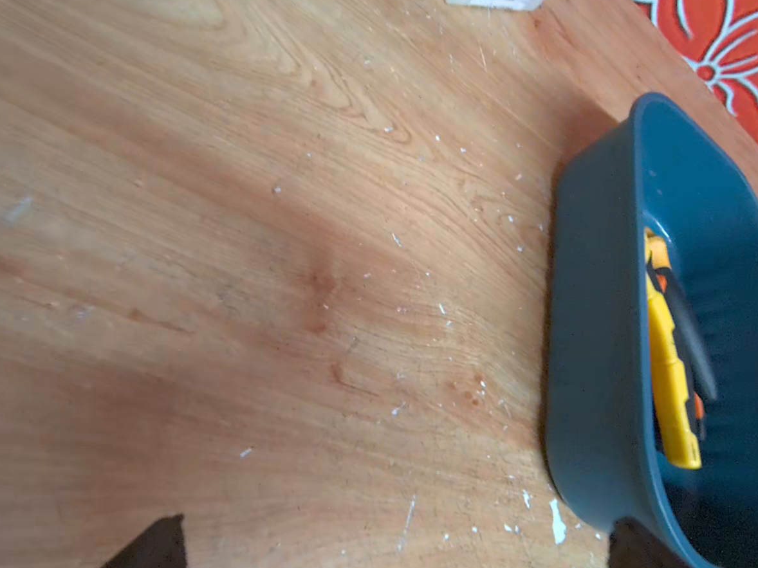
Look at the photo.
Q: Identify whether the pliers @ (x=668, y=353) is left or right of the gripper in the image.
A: right
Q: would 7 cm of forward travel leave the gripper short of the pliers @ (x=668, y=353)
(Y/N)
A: Y
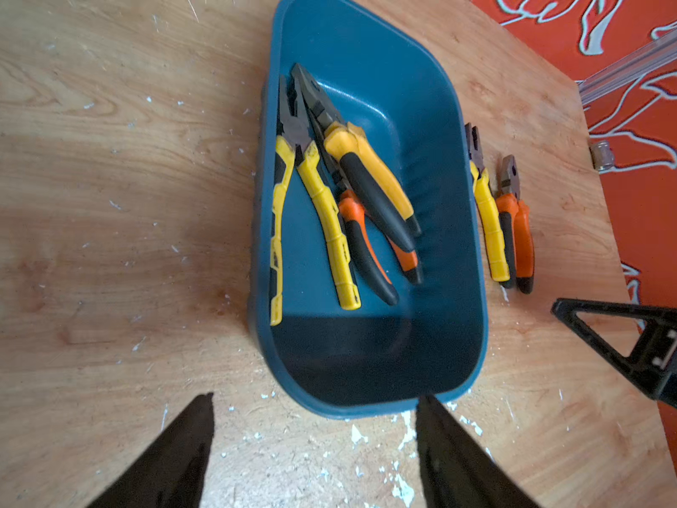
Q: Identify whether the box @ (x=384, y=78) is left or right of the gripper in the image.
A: right
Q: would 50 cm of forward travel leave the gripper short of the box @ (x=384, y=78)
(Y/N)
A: N
